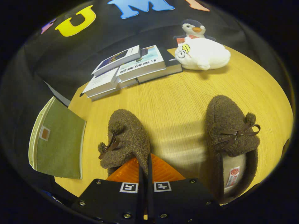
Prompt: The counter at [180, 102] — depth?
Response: Approx. 25.1 centimeters

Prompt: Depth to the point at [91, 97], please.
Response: Approx. 40.0 centimeters

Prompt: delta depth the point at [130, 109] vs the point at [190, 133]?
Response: Approx. 10.1 centimeters

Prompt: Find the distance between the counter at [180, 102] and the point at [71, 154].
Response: Approx. 36.3 centimeters

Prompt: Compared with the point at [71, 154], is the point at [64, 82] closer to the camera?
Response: Nope

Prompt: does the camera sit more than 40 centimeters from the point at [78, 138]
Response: Nope

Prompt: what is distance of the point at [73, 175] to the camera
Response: Approx. 18.3 centimeters

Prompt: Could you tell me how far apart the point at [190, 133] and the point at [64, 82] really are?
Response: Approx. 101.6 centimeters

